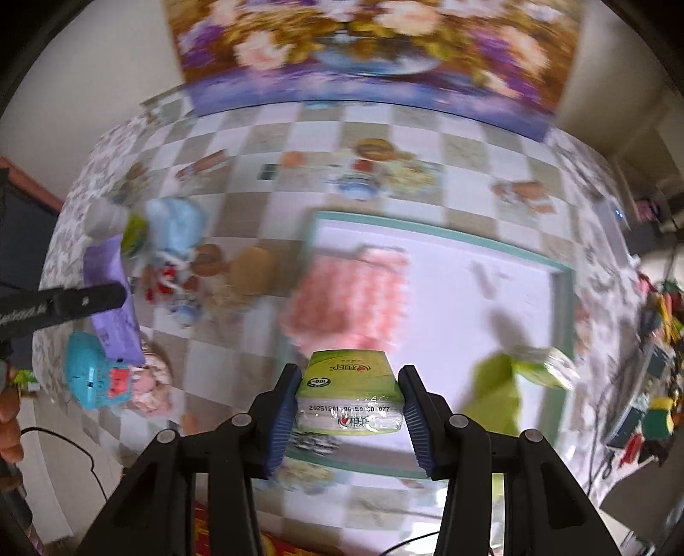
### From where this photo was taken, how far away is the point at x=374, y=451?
22.7 centimetres

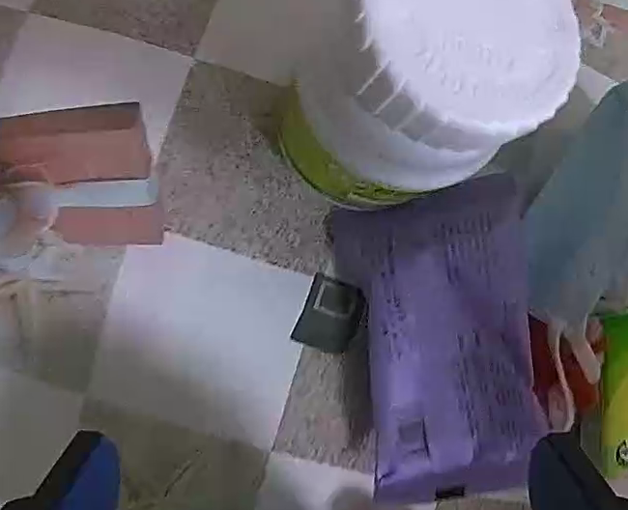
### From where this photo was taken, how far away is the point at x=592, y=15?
23.2 centimetres

